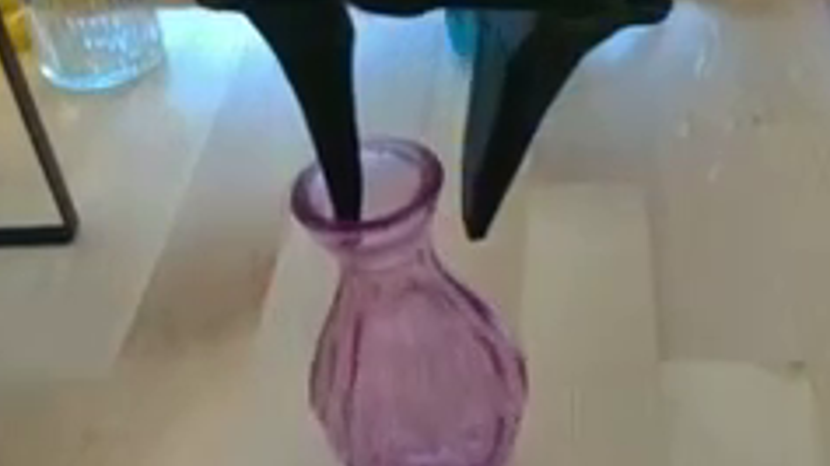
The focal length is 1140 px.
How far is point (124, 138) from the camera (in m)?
0.49
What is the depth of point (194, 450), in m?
0.36
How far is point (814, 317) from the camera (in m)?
0.38
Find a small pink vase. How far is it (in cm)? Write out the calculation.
Position in the image: (418, 373)
Edge pixels: (312, 366), (476, 295)
Apparent size = √((476 - 312)² + (366 - 295)²) = 179 px
True size ≈ 4.8 cm
Depth = focal length × true size / apparent size = 1140 × 4.8 / 179 = 30.6 cm
